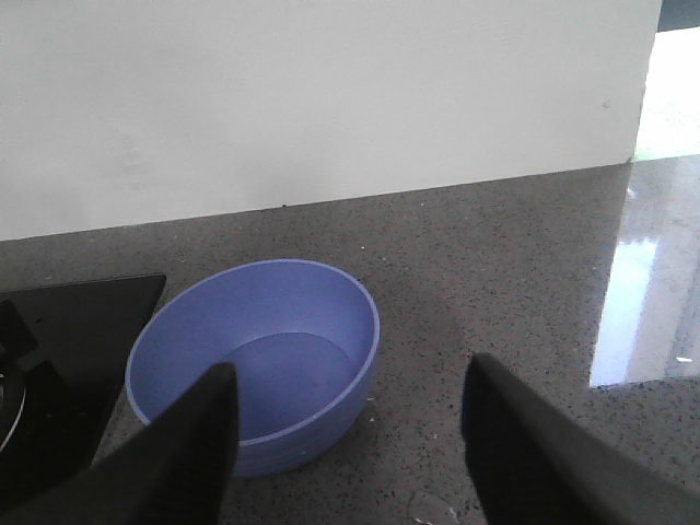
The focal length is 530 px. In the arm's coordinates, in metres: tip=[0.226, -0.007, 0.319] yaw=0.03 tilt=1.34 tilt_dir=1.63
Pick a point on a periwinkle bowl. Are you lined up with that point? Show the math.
Periwinkle bowl: at (256, 351)
Where the gripper would land if lowered straight down: below the picture
Error right in the picture ≈ -0.098 m
Error up in the picture ≈ 0.206 m
Picture right, in the arm's axes = (cos(yaw), sin(yaw)) = (cos(0.03), sin(0.03)) = (1.000, 0.030)
Picture up, in the arm's axes = (-sin(yaw), cos(yaw)) = (-0.030, 1.000)
Move = error right × picture right + error up × picture up = -0.098 × (1.000, 0.030) + 0.206 × (-0.030, 1.000) = (-0.104, 0.203) m
Target = tip + move = (0.226, -0.007) + (-0.104, 0.203) = (0.122, 0.196) m
Length of the move = √((-0.104)² + 0.203²) = 0.228 m
Lined up (within 0.02 m)? 0.228 ≥ 0.02, so no
